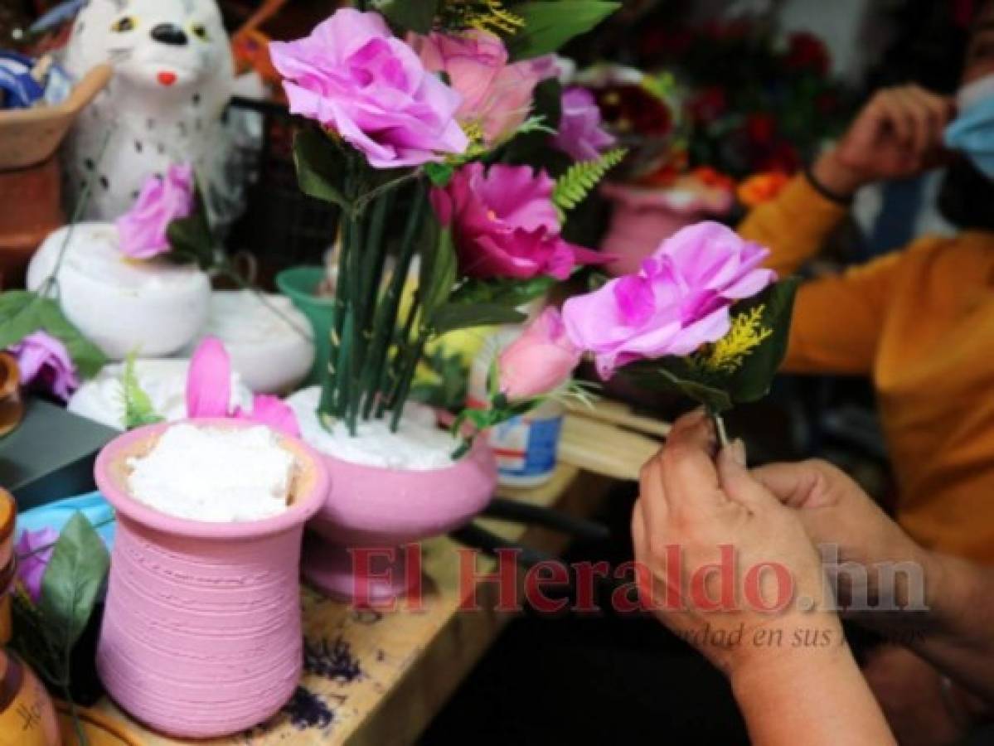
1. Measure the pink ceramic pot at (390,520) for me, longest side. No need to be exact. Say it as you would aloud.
fourteen centimetres
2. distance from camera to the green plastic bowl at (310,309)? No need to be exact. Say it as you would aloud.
one hundred eighteen centimetres
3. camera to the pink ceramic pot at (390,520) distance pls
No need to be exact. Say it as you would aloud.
ninety-four centimetres
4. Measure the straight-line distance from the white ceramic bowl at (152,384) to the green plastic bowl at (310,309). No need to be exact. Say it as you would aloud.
twenty centimetres
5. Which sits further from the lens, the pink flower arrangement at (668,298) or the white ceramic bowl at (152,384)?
the white ceramic bowl
